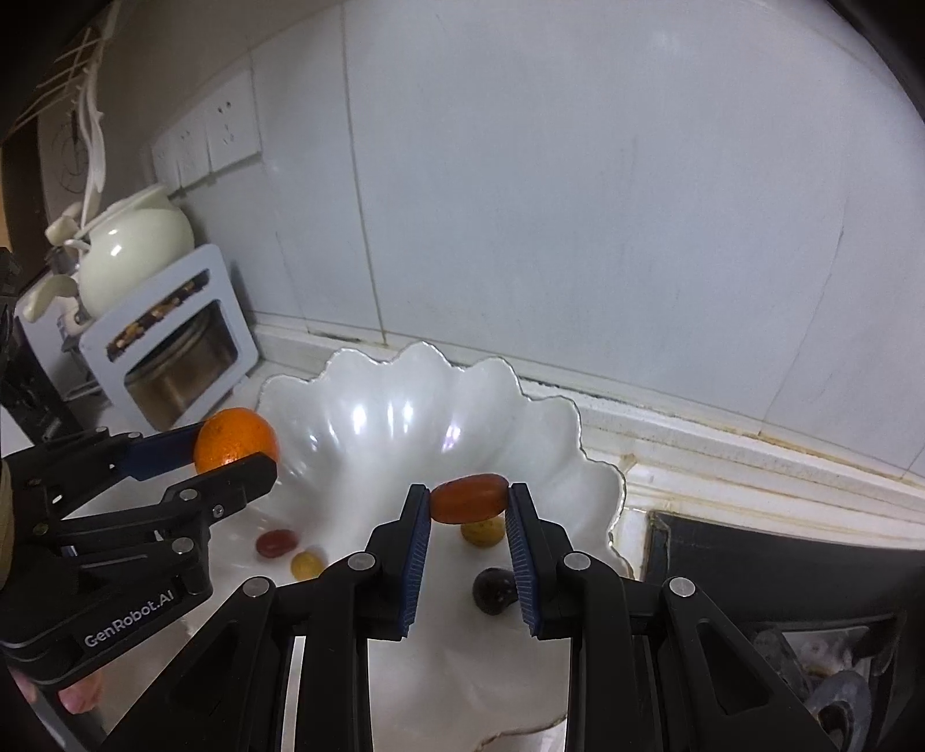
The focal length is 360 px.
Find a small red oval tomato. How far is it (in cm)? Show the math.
Position in the image: (470, 498)
Opposite edges: (466, 476), (473, 523)
Apparent span = √((473 − 466)² + (523 − 476)²) = 48 px
True span ≈ 1.6 cm
Distance = focal length × true span ÷ apparent span = 360 × 1.6 ÷ 48 = 12.0 cm
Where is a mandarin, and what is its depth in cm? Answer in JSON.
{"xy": [236, 441], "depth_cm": 13.0}
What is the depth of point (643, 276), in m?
0.19
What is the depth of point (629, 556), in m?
0.21
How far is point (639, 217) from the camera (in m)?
0.17
